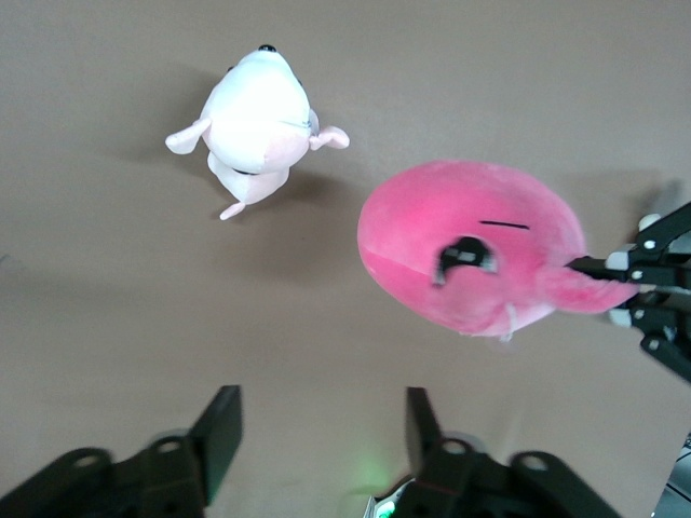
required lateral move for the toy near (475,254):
right
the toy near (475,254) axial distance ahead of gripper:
17.1 cm
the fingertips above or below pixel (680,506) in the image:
above
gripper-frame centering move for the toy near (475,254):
right by 11.0 cm, then up by 5.5 cm
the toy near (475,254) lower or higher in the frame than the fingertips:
higher
